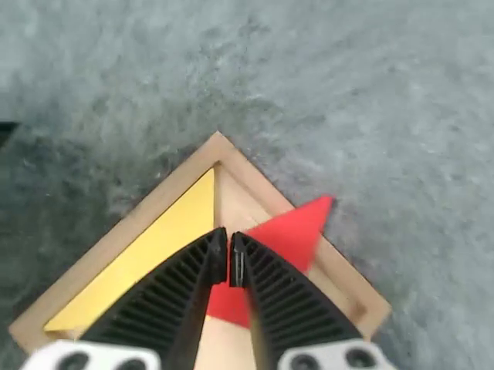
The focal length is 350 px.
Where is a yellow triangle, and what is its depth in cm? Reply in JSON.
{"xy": [187, 220], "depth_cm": 15.8}
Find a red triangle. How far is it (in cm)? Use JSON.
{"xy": [292, 234], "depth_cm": 16.4}
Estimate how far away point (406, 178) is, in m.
0.19
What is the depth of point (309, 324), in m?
0.08
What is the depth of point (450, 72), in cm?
20.6
